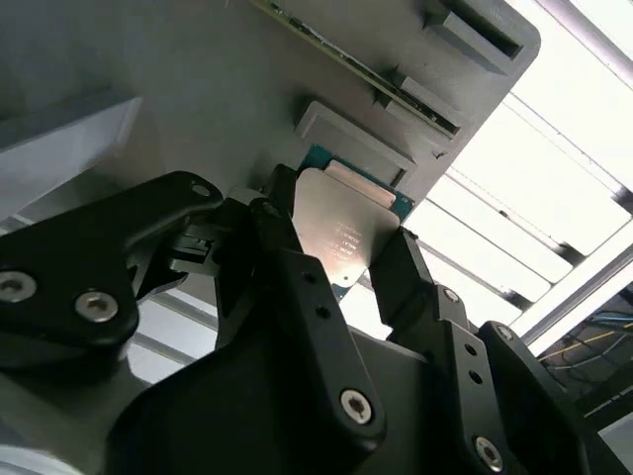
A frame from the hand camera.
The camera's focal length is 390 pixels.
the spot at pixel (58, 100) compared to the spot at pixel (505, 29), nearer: the spot at pixel (505, 29)
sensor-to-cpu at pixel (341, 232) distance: 5.8 inches
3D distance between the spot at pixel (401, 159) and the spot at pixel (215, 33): 3.9 inches
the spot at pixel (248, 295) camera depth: 3.7 inches
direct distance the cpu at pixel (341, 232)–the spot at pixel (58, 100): 5.8 inches
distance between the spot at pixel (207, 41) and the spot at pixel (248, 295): 5.0 inches
